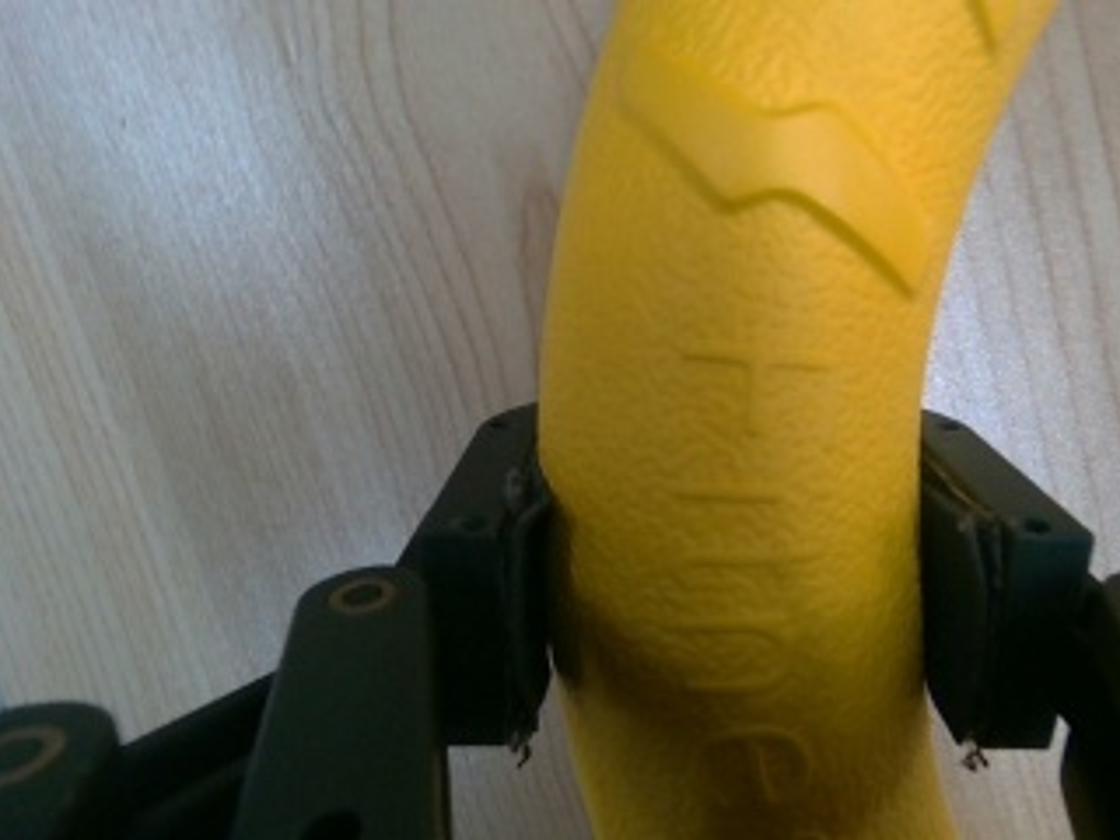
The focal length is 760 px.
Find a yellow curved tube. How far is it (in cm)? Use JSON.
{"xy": [792, 117], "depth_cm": 5.4}
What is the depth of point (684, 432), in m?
0.062
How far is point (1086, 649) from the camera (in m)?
0.068
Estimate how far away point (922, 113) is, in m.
0.057
